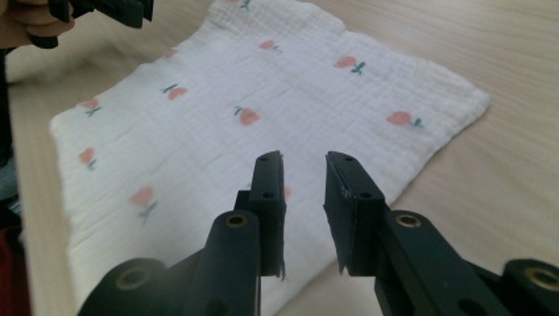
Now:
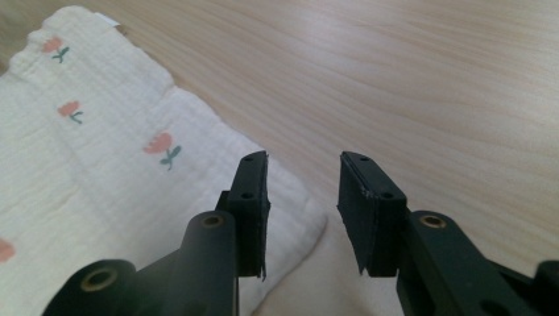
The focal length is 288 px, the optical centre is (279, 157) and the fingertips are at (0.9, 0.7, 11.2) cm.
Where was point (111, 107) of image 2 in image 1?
[299, 44]
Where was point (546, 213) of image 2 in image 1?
out of view
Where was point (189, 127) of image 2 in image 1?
[366, 53]
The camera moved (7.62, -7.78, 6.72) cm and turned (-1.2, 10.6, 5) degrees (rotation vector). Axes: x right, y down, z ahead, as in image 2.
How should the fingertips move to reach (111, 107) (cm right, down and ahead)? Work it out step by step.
In image 1: (299, 44)
Lens distortion: small
Without the rotation = (299, 44) rotated by (1.2, -10.6, -5) degrees = (235, 37)
Shift in x = 235 - 111 = 124 px
Pixels from centre = 235 - 279 = -44 px
Depth = (focal length * move right - pixels from centre * move ahead) / shift = (288 * 7.62 - (-44) * 6.72) / 124 = (2194.56 - (-295.68)) / 124 = 2490.24 / 124 = 20.1 cm
Right of the camera = (x - centre x) * depth / focal length = (111 - 279) * 20.1 / 288 = -11.7 cm
Down from the camera = (y - centre y) * depth / focal length = (107 - 157) * 20.1 / 288 = -3.5 cm
From the fingertips = (right, down, depth) - fingertips = (-11.7, -3.5, 20.1) - (0.9, 0.7, 11.2) = (-12.6, -4.2, 8.9) cm
Between the fingers? no
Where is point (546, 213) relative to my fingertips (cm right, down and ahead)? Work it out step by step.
In image 1: out of view, so can't triangulate
Depth ≈ 12.3 cm
Right of the camera = (x - centre x) * depth / focal length = (546 - 279) * 12.3 / 288 = 11.4 cm
Down from the camera = (y - centre y) * depth / focal length = (213 - 157) * 12.3 / 288 = 2.4 cm
From the fingertips = (right, down, depth) - fingertips = (11.4, 2.4, 12.3) - (0.9, 0.7, 11.2) = (10.5, 1.7, 1.1) cm
Between the fingers? no
